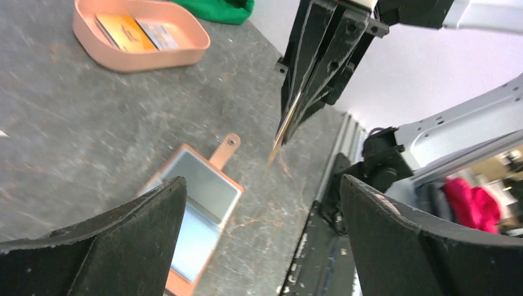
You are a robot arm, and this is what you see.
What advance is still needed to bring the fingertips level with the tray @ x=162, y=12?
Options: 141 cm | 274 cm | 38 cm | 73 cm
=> 38 cm
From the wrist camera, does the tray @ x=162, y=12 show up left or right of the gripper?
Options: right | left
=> left
